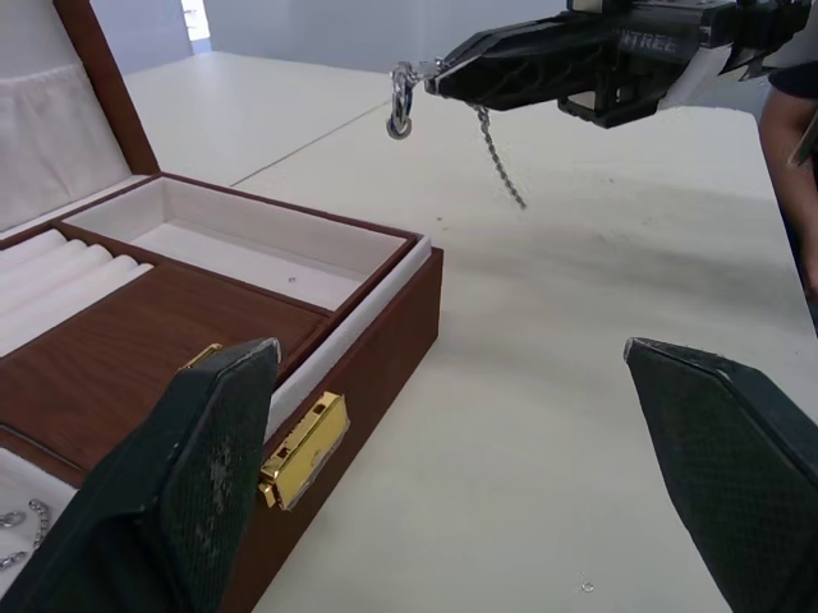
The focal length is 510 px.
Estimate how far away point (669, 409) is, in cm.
8.5
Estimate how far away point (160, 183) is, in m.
0.27
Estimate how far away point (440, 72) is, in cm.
19.1
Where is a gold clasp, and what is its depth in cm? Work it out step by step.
Position in the image: (303, 441)
Edge pixels: (264, 502), (345, 403)
Apparent size = √((345 - 264)² + (502 - 403)²) = 128 px
Physical size ≈ 3.7 cm
Depth = focal length × physical size / apparent size = 510 × 3.7 / 128 = 14.7 cm
